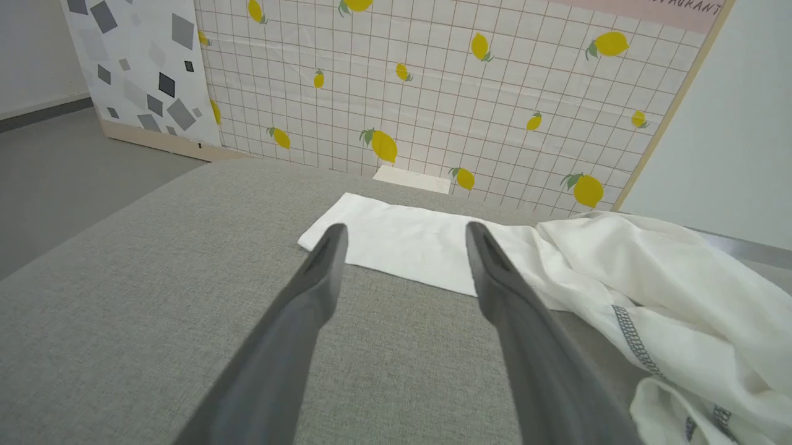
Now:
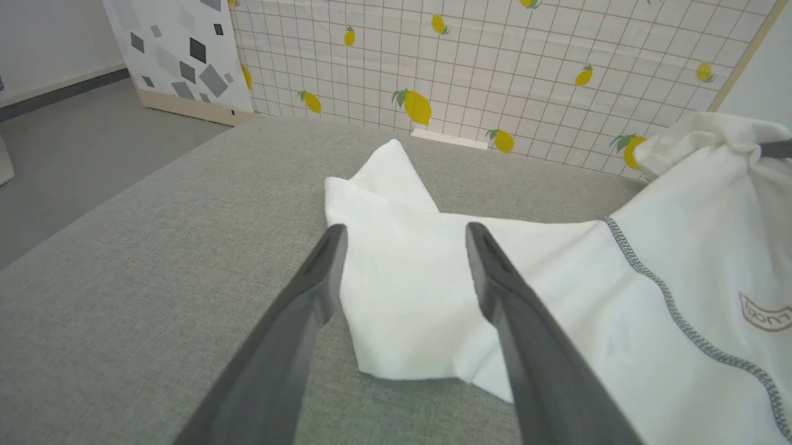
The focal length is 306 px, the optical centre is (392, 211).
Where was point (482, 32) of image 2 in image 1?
[442, 80]
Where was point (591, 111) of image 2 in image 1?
[542, 152]
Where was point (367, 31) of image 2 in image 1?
[336, 75]
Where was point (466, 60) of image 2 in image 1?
[428, 105]
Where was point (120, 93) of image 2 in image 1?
[79, 123]
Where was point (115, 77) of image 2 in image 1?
[75, 107]
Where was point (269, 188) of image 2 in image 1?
[227, 234]
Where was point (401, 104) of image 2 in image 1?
[368, 142]
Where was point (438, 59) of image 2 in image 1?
[402, 103]
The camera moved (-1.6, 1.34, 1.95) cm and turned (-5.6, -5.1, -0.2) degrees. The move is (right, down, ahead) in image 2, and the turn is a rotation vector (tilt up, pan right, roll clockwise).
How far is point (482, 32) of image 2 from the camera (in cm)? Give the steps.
Match in image 1: (442, 80)
Lens distortion: small
With the camera's turn undone = (442, 80) rotated by (5.6, 5.1, 0.2) degrees = (474, 40)
Disparity in x = 474 - 482 = -8 px, too small to triangulate
Depth by eye ≈ 72.1 cm
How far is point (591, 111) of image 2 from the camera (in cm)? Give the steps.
Match in image 1: (542, 152)
Lens distortion: small
With the camera's turn undone = (542, 152) rotated by (5.6, 5.1, 0.2) degrees = (582, 117)
Disparity in x = 582 - 591 = -9 px, too small to triangulate
Depth by eye ≈ 74.5 cm
